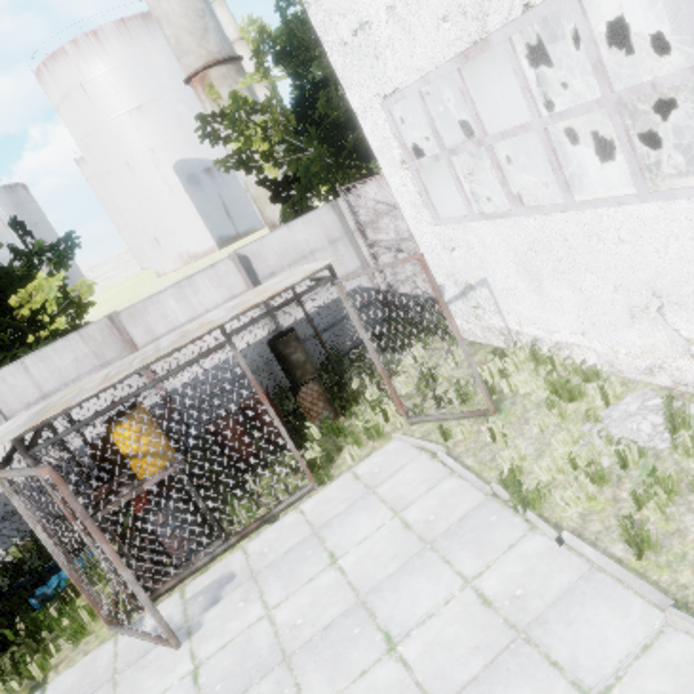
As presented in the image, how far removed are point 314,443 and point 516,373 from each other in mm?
3819

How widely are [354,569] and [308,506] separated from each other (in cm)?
219

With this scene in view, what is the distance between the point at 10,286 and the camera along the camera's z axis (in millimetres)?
15679

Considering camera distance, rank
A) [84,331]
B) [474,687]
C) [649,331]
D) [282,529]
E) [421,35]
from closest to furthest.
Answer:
[474,687]
[649,331]
[421,35]
[282,529]
[84,331]

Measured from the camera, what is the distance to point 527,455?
8.09 metres

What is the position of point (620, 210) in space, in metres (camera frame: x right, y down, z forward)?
(3.33, -1.66, 6.86)

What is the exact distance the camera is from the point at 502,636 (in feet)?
19.4

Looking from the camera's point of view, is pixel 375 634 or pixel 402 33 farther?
pixel 402 33

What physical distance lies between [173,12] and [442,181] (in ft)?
173

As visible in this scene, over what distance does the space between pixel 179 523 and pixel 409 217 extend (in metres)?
6.96

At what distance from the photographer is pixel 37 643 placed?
1063cm

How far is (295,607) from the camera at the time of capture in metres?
8.04

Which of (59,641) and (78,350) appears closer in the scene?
(59,641)

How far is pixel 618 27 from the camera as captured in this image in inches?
527

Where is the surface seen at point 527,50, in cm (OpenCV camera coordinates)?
(408, -668, 1271)

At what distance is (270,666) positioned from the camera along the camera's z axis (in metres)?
7.34

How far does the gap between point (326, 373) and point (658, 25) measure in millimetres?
12169

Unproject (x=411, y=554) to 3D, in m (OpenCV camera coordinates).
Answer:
(0.86, 2.53, 7.73)

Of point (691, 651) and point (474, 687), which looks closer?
point (691, 651)

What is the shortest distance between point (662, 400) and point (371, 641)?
4681 mm

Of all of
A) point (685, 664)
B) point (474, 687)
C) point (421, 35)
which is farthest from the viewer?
point (421, 35)

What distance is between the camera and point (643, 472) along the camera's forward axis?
6767 millimetres

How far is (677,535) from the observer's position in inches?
227
